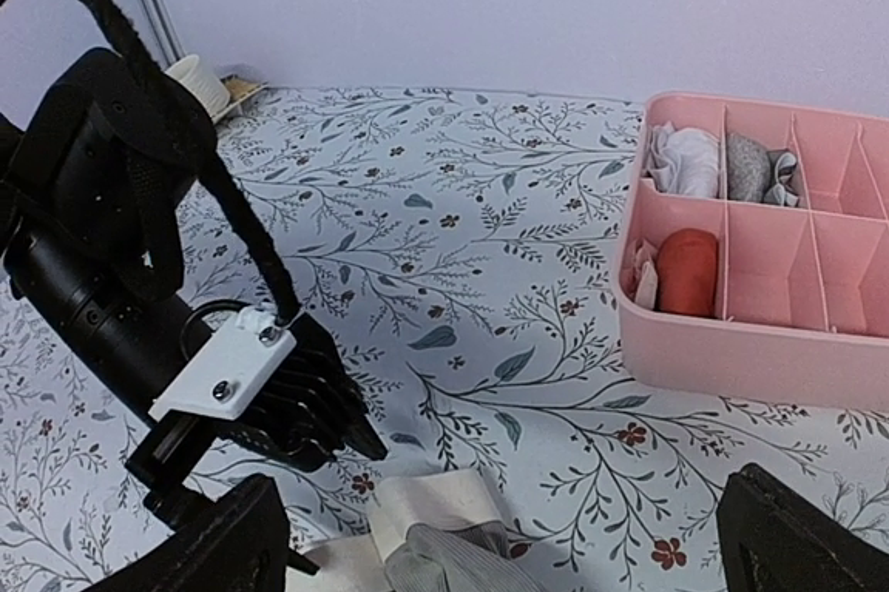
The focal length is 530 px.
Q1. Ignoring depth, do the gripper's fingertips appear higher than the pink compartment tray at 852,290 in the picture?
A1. no

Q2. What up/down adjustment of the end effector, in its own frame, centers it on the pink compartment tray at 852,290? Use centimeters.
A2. down by 8.6cm

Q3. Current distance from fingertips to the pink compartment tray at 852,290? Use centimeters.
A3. 34.7cm

